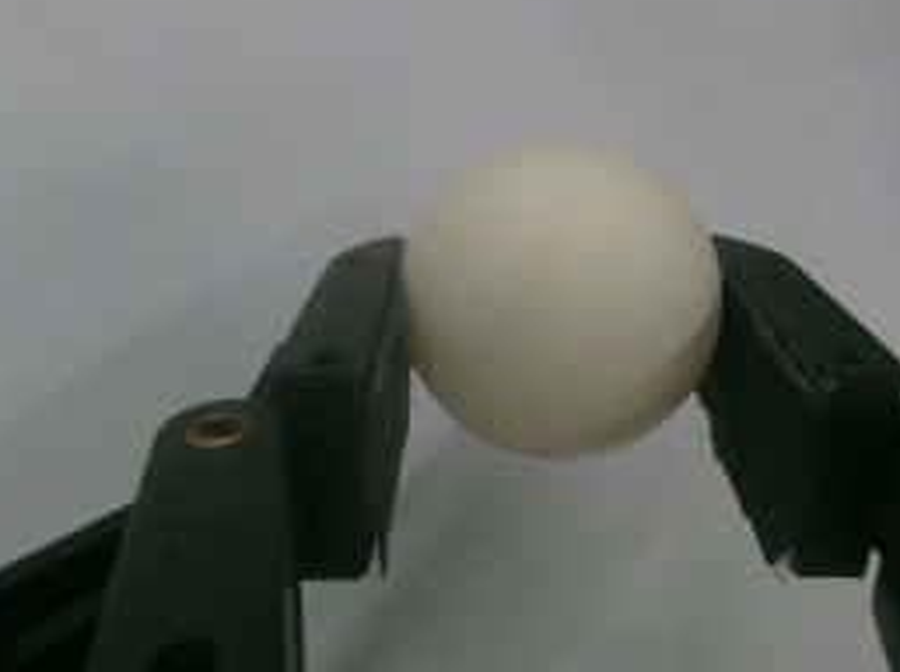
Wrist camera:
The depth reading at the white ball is 2.7 inches.
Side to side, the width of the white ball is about 1.4 inches.
